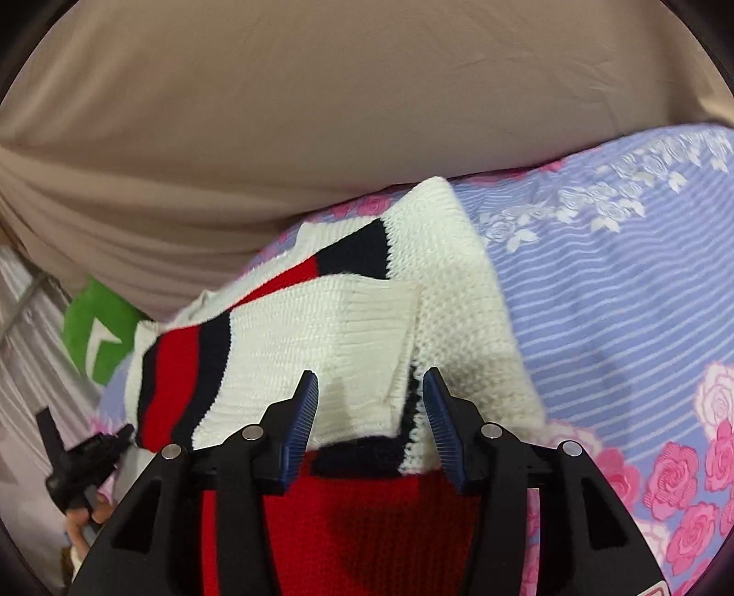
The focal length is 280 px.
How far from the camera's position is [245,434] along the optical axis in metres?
0.07

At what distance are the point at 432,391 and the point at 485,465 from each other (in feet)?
0.12

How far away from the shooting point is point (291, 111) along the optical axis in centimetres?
18.2

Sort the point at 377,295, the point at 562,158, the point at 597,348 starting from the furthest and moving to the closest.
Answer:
1. the point at 562,158
2. the point at 377,295
3. the point at 597,348

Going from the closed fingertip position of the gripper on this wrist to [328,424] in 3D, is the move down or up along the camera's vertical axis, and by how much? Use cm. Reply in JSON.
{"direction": "down", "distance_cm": 2.2}

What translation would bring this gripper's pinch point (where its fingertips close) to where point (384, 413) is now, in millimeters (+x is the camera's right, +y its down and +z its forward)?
(6, 11, -8)

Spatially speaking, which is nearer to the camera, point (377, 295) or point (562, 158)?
point (377, 295)

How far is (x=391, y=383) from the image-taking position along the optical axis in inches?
5.04

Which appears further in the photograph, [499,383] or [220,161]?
[220,161]

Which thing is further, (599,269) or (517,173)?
(517,173)

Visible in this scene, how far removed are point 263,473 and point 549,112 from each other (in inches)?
11.45

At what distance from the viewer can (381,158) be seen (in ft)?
0.74

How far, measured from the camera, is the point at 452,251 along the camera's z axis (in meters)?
0.15

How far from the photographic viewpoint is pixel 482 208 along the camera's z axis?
20.2 centimetres

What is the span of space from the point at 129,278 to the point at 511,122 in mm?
661

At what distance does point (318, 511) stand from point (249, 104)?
0.28 m

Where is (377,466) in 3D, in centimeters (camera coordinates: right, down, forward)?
(0.4, 7.1, 11.3)

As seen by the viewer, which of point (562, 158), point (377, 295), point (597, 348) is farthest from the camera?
point (562, 158)

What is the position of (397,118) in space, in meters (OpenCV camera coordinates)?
(0.023, -0.150, 0.189)

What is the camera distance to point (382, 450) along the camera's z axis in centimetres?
11.6

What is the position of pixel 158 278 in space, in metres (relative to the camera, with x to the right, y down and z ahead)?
(-0.397, -0.053, 0.430)

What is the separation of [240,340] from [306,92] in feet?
0.65

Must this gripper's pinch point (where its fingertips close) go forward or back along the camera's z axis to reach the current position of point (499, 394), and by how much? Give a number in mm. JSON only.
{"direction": "back", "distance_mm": 27}

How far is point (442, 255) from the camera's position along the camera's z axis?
15.2 cm

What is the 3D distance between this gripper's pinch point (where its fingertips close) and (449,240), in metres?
0.09

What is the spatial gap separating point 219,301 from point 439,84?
0.30 meters

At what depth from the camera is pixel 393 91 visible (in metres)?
0.17
